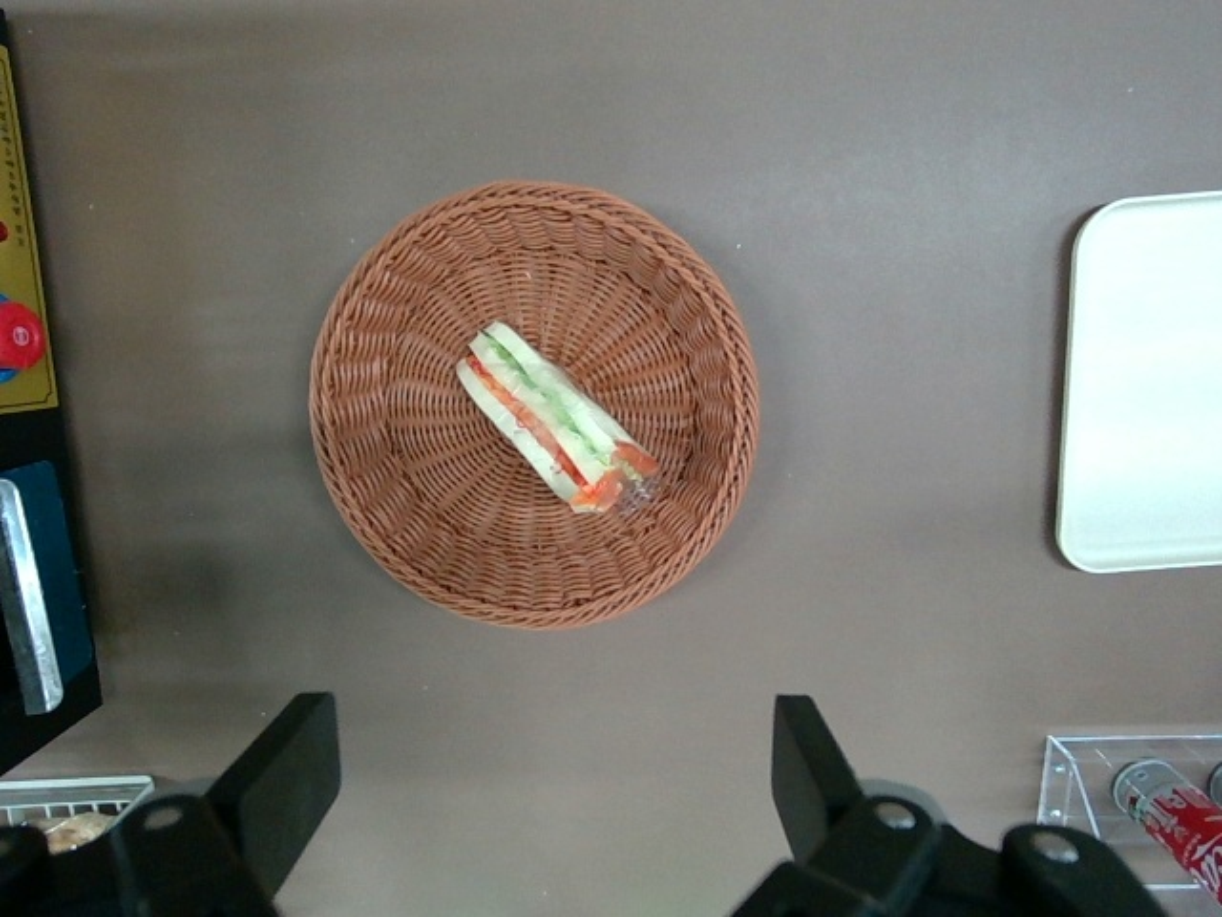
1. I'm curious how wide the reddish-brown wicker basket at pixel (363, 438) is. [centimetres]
Close to 29.3cm.
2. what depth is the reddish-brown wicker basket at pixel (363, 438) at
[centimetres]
The reddish-brown wicker basket at pixel (363, 438) sits about 51.4cm away.
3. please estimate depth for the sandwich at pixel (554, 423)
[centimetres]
It's roughly 43.5cm from the lens.
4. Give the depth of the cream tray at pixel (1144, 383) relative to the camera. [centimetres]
I'd say 52.0cm.
